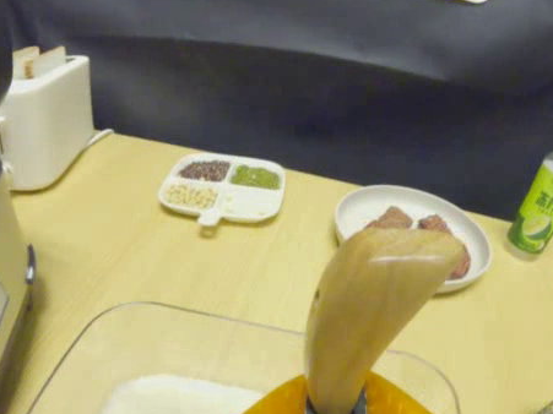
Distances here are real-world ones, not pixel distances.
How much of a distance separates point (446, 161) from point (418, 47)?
0.789 feet

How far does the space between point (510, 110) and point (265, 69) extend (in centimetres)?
44.0

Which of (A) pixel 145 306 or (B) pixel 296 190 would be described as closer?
(A) pixel 145 306

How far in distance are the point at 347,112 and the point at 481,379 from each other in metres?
0.52

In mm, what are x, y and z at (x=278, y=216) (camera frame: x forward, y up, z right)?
(502, -13, 3)

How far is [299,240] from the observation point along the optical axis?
1.509 feet

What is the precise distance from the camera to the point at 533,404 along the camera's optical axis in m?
0.26

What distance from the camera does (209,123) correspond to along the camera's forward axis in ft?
2.33

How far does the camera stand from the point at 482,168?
65.8 cm

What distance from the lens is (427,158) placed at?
26.50 inches

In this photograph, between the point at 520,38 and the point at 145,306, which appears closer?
the point at 145,306

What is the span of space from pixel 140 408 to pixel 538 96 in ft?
2.49

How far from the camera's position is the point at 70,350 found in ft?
0.91

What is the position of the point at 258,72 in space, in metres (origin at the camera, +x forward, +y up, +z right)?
(0.646, 0.262, -0.037)

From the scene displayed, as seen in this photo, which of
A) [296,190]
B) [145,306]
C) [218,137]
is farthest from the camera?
[218,137]

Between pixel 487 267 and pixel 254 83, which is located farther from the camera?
pixel 254 83

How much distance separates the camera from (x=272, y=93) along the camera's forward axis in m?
0.66

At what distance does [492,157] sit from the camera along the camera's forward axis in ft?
2.11

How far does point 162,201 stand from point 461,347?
0.38 metres

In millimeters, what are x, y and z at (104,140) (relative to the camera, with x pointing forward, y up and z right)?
(637, 132, -303)

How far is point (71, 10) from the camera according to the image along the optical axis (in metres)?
0.59

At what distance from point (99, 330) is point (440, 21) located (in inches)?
26.67

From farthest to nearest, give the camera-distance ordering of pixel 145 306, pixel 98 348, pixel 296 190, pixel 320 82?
1. pixel 320 82
2. pixel 296 190
3. pixel 145 306
4. pixel 98 348
